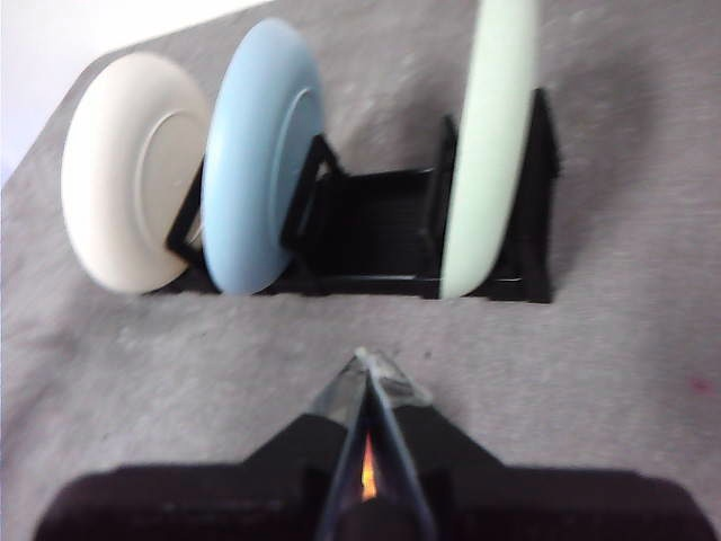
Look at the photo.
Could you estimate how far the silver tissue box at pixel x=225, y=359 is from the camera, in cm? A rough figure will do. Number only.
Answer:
Not in this picture
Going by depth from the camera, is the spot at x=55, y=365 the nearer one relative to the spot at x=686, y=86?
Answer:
No
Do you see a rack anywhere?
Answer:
Yes
